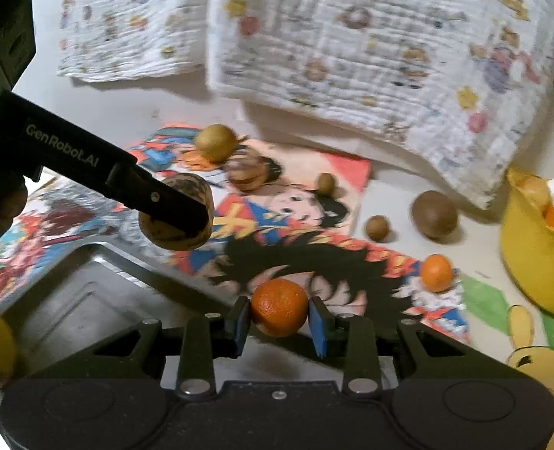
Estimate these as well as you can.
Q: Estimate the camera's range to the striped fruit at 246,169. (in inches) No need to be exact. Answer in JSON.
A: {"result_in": 12}
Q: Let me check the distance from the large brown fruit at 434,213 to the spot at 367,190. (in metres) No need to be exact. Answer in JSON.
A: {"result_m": 0.11}
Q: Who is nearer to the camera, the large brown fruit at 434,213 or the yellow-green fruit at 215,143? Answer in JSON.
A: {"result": "large brown fruit"}
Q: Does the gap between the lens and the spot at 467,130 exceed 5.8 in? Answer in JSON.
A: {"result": true}
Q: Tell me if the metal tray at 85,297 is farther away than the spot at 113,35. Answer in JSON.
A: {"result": false}
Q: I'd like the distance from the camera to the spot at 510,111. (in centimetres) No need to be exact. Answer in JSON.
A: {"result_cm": 22}
